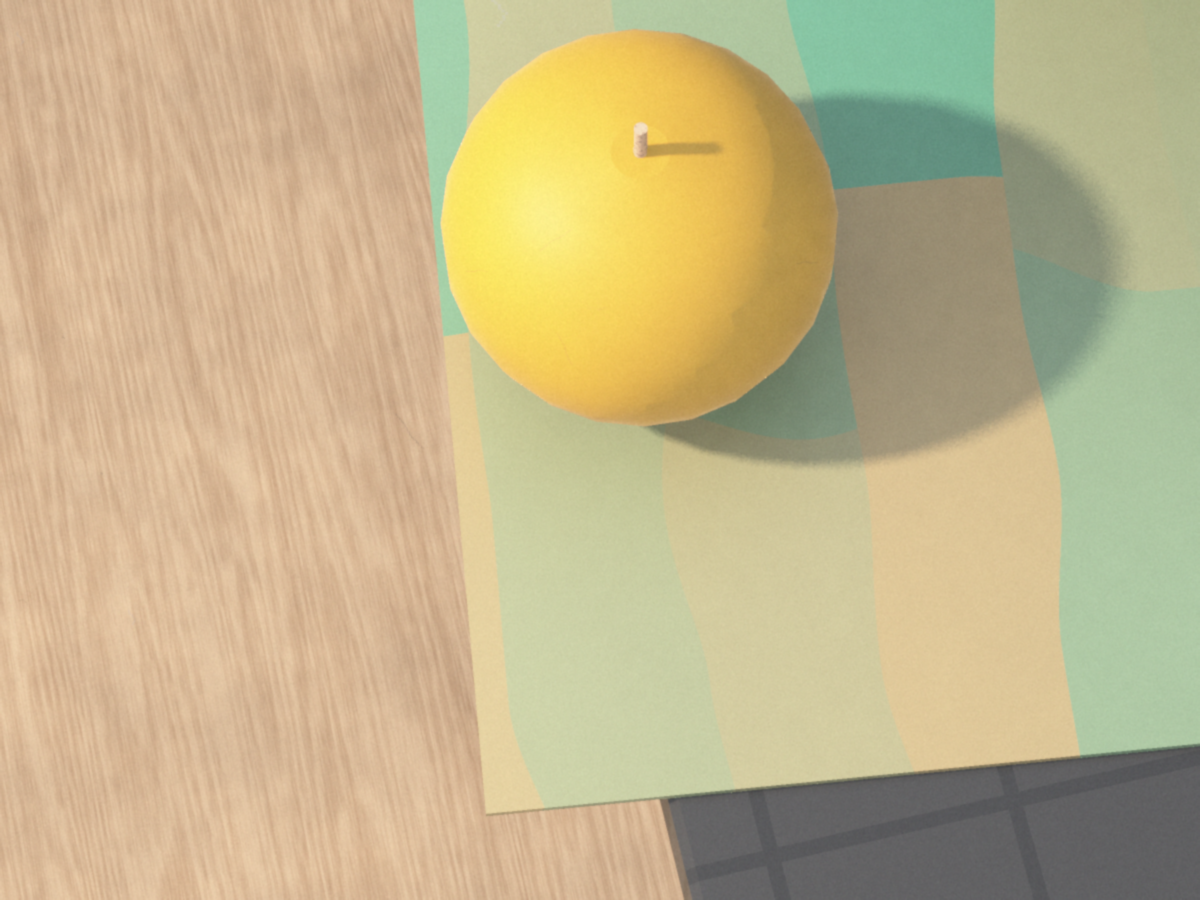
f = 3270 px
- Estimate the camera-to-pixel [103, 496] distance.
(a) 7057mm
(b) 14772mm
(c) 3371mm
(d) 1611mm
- d
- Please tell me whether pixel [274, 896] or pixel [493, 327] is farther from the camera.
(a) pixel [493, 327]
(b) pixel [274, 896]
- b
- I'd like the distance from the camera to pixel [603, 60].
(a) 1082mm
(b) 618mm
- b
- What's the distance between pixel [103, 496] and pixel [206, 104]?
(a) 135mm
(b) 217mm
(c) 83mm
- b
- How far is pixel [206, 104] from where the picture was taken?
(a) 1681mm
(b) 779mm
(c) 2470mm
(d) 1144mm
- a
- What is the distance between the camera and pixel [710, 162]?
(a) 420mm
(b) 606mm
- b
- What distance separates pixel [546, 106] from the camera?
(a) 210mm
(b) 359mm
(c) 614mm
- c
